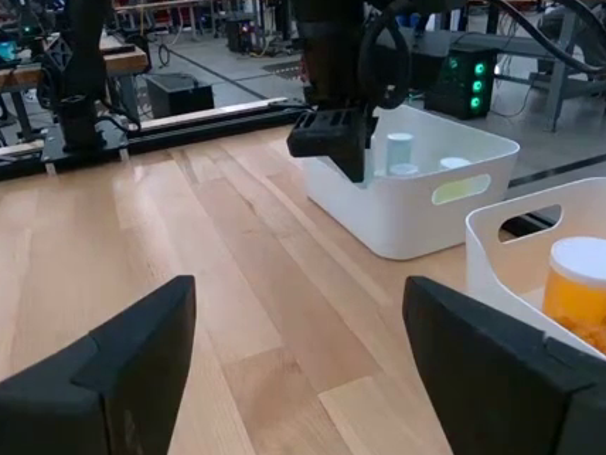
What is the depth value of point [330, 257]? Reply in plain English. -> Estimated at 42.0 cm.
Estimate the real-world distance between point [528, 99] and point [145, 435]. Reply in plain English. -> That's roughly 371.1 cm.
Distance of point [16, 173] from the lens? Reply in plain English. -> I'd say 63.2 cm.
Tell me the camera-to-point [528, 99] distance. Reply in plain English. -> Its depth is about 330.8 cm.
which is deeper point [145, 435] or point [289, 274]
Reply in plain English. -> I think point [289, 274].
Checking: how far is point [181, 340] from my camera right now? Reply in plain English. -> 9.1 cm, roughly.
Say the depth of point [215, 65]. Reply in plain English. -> Somewhere near 394.5 cm.
